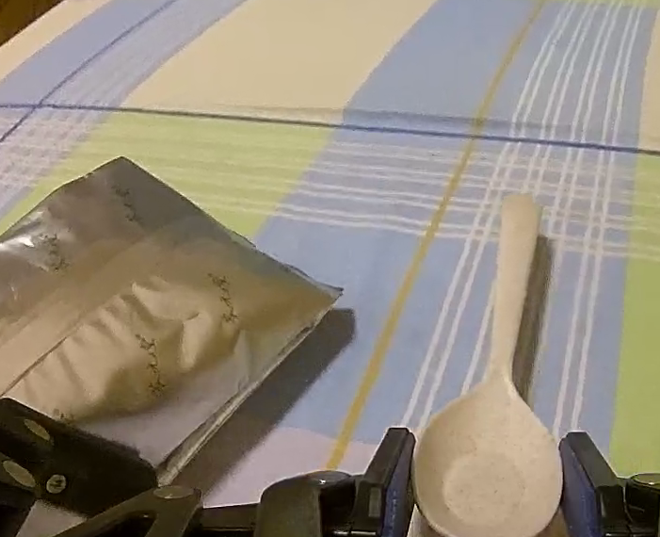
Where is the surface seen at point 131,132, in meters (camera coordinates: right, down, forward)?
(-0.110, -0.072, 0.368)

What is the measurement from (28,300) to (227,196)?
149mm

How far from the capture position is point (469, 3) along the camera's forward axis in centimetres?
43.0

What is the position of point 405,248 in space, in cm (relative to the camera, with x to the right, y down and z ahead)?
(2.8, -0.7, 26.1)

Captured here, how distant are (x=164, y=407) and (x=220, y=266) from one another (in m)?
0.043

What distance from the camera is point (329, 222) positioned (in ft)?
0.921

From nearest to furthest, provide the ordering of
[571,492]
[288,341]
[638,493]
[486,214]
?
[638,493] → [571,492] → [288,341] → [486,214]

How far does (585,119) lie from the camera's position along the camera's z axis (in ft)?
1.012

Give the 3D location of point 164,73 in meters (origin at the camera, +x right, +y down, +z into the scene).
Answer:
(-0.106, -0.118, 0.418)

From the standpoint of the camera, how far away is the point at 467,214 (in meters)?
0.270

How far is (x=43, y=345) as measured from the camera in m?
0.162

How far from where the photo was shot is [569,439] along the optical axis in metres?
0.125

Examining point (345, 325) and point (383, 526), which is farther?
point (345, 325)

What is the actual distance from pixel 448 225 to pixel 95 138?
0.697 ft

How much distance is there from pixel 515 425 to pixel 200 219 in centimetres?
11.2

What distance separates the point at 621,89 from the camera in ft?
1.063

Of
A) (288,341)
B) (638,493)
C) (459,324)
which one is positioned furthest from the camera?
(459,324)

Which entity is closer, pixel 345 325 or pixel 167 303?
pixel 167 303

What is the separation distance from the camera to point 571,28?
383 mm

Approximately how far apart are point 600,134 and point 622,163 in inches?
0.98

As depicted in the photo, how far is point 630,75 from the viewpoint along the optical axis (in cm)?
33.3

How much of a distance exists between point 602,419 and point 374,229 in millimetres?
119

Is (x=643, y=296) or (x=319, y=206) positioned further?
(x=319, y=206)
